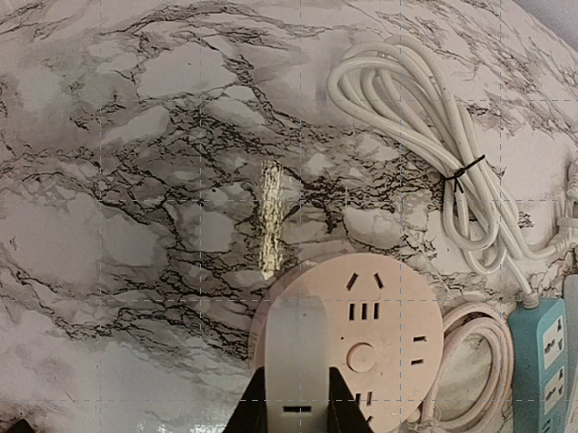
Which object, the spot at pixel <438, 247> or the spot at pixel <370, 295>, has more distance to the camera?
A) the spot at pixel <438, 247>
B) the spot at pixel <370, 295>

A

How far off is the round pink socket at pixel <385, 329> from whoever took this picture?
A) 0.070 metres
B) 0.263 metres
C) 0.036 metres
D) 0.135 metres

D

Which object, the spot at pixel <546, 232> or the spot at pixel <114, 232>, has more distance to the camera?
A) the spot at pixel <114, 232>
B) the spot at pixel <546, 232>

B

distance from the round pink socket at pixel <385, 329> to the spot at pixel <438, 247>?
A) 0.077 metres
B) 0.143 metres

A

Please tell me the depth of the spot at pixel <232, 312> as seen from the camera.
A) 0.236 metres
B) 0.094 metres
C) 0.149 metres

C

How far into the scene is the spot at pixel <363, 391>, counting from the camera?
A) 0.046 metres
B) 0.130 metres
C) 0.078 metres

B

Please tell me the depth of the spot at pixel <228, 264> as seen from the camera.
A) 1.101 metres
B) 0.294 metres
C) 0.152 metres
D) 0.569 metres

C

